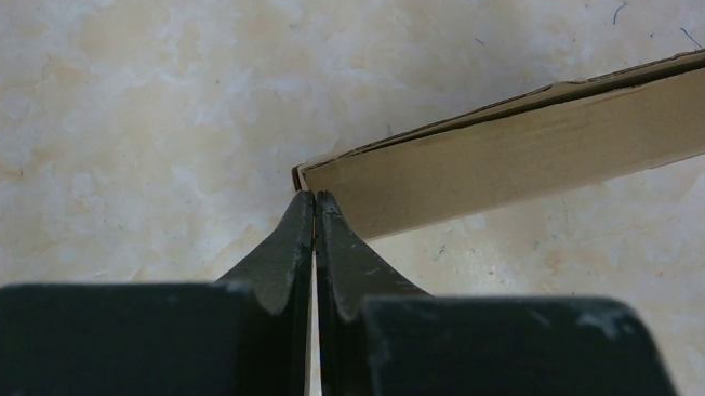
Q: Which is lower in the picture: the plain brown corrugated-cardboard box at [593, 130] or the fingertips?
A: In the picture, the fingertips appear lower than the plain brown corrugated-cardboard box at [593, 130].
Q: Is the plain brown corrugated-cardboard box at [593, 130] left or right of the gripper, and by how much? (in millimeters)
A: 106 mm to the right to line up with the plain brown corrugated-cardboard box.
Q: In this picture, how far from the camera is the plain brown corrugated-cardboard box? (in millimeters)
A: It's roughly 177 mm from the lens.
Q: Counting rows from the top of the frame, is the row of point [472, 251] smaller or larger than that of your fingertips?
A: The row number is larger for point [472, 251].
